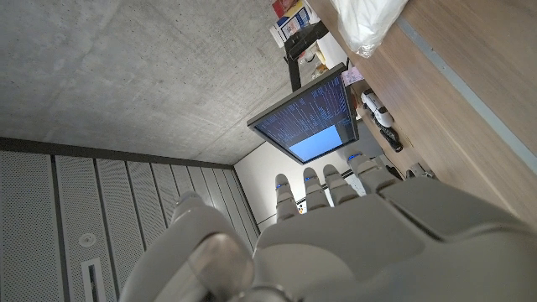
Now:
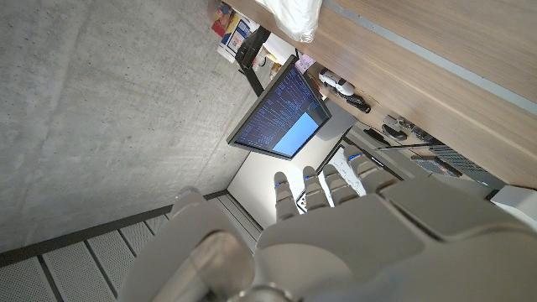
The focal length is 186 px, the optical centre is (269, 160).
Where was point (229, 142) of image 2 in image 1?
[249, 124]
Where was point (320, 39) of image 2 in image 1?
[379, 58]
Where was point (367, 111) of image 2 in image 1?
[398, 150]
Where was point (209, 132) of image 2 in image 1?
[235, 106]
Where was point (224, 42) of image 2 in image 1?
[279, 24]
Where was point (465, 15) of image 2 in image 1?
out of view
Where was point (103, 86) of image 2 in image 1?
[152, 24]
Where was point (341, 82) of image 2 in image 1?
[381, 110]
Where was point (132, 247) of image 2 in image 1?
[132, 182]
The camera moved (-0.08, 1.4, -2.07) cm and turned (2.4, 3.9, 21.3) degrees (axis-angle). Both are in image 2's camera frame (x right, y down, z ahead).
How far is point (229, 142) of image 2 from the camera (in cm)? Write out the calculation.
Match in image 1: (249, 124)
Lens distortion: small
With the camera's turn undone = (249, 124) rotated by (-2.4, -3.9, -21.3) degrees = (226, 144)
Shift in x = 226 - 229 = -3 px, too small to triangulate
Depth by eye ~ 70.3 cm
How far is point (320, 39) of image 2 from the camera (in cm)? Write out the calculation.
Match in image 1: (379, 58)
Lens distortion: small, but non-square pixels can throw off triangulation
Depth by eye ~ 41.7 cm
